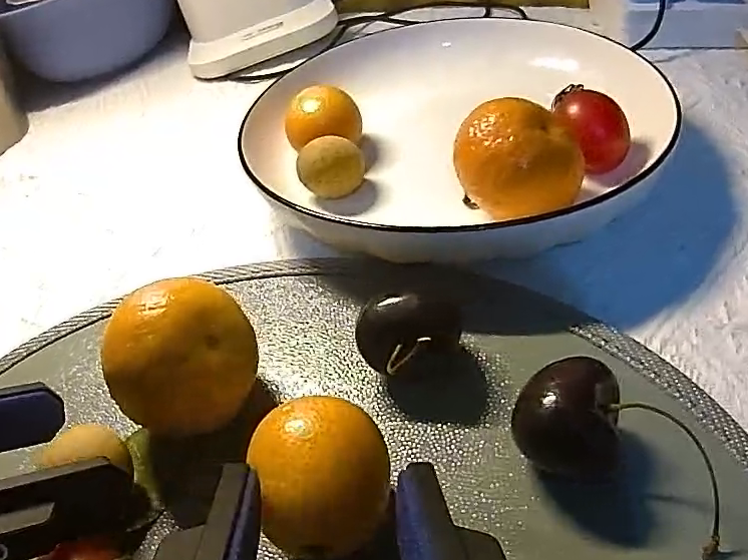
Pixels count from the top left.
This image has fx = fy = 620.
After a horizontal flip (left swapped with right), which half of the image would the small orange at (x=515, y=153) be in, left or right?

left

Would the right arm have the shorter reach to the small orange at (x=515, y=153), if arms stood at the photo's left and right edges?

yes

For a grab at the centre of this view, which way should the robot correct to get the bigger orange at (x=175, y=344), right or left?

left

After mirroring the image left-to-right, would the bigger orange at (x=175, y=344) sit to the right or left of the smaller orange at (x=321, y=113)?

right

